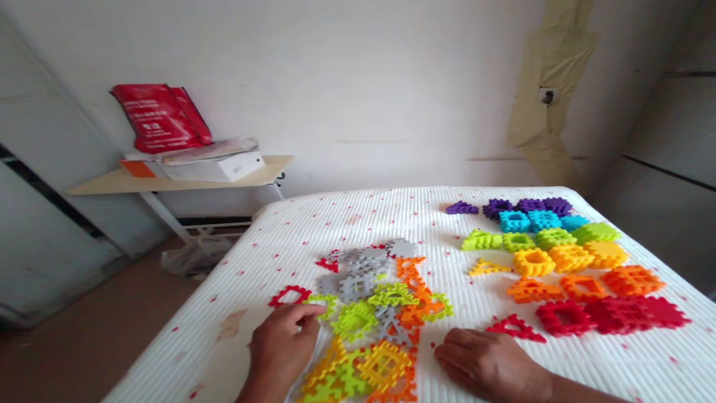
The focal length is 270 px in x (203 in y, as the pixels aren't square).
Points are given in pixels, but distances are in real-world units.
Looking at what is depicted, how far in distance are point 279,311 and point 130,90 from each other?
4.516 feet

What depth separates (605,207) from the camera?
3.580 feet

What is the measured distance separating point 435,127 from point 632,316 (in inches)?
50.12

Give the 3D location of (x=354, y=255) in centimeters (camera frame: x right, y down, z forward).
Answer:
(-0.3, 13.8, 52.0)

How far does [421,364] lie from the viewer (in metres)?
0.32

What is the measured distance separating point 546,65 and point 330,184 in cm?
131.4

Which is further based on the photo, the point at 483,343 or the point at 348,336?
the point at 348,336

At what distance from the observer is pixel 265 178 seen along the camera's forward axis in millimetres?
1249

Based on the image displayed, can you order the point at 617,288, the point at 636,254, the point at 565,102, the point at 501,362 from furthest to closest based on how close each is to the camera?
1. the point at 565,102
2. the point at 636,254
3. the point at 617,288
4. the point at 501,362

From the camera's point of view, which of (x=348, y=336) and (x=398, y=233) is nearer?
(x=348, y=336)

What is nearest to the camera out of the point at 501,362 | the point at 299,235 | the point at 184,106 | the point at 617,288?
the point at 501,362

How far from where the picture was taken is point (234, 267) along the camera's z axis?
0.56m

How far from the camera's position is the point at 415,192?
73.7 centimetres

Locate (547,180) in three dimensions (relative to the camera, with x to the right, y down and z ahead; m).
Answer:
(1.020, -0.152, 1.258)

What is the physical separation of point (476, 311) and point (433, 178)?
118.0 centimetres

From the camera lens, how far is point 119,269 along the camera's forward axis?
5.661ft

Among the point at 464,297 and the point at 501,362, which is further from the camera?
the point at 464,297

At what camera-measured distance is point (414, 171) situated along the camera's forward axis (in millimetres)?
1483

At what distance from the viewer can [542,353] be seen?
0.29 m

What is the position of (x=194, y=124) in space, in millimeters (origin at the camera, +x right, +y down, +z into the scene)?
(-685, -445, 1340)

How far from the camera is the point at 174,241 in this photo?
1.83m

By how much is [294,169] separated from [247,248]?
0.99 m

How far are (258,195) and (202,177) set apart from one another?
0.42m
